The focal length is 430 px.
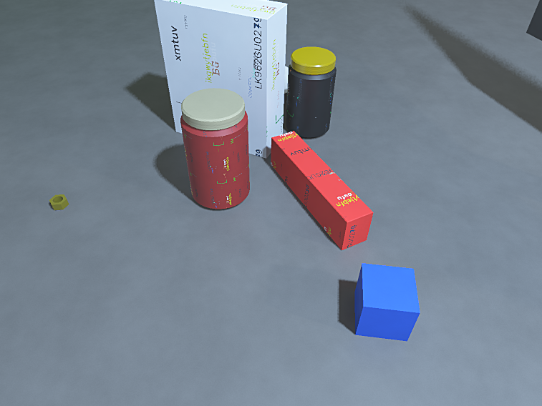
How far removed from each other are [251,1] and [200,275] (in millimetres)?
349

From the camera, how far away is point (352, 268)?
1.628 ft

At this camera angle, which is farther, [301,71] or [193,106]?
[301,71]

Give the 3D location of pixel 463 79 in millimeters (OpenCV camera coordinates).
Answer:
(372, -238, 832)

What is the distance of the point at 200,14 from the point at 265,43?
0.091 metres

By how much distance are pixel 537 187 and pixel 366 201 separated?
24.6 centimetres

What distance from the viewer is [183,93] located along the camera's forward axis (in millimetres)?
633

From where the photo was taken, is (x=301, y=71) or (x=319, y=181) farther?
(x=301, y=71)

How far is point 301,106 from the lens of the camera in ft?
2.101

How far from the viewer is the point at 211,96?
504 millimetres

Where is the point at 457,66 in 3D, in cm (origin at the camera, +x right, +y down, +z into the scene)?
(37.9, -27.8, 87.4)

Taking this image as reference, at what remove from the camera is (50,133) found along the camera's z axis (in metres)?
0.686

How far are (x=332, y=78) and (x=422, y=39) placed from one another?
1.534 feet

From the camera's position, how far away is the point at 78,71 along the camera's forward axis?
2.750ft

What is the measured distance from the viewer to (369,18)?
41.54 inches

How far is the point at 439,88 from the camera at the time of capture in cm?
80.4

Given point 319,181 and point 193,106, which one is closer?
point 193,106

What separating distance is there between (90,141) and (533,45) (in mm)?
941

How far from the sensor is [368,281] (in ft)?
1.377

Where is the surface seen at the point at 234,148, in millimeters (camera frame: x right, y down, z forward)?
(-42, -64, 500)

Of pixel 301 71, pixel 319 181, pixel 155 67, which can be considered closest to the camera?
pixel 319 181

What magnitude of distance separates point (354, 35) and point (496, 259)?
65.7 cm

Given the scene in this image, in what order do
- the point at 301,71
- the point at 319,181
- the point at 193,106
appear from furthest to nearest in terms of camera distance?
the point at 301,71
the point at 319,181
the point at 193,106
